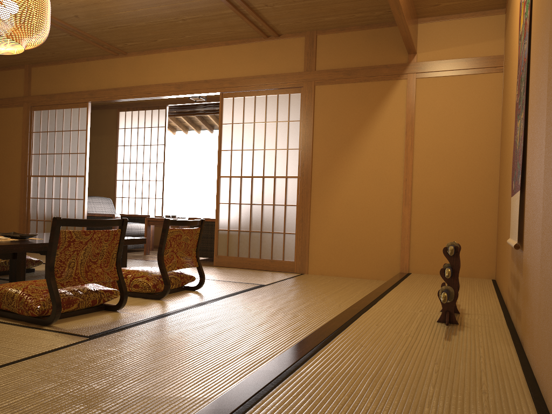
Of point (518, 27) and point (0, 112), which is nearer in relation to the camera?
point (518, 27)

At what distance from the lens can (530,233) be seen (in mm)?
1851

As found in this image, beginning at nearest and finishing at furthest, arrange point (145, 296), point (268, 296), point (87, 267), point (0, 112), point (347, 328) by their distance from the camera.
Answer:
point (347, 328), point (87, 267), point (145, 296), point (268, 296), point (0, 112)

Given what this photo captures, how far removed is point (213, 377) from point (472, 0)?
3.91 metres

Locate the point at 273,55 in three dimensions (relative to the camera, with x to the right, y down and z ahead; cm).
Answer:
(-3, -171, 509)

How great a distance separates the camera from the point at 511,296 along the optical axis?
260 centimetres

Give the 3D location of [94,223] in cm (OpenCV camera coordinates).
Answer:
(-96, 4, 253)

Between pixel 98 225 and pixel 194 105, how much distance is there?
17.2 ft

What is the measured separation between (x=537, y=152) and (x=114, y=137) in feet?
24.1

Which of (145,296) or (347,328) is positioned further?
(145,296)

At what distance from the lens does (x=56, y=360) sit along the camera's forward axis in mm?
1844

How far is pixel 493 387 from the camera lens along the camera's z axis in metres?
1.47

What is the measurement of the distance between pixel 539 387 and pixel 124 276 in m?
2.59

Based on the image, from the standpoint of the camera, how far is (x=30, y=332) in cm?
225

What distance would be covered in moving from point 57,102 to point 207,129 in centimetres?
326

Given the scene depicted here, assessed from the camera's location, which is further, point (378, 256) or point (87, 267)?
point (378, 256)

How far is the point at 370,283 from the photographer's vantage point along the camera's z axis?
4.40 m

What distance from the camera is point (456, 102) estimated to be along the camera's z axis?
173 inches

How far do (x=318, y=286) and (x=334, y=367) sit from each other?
249 cm

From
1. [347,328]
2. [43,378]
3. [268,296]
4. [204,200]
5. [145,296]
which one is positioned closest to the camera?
[43,378]

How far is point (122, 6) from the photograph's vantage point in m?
4.49

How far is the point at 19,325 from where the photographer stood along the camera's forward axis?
7.77 ft

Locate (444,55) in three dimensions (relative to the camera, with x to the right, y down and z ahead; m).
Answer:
(1.56, -1.50, 4.43)
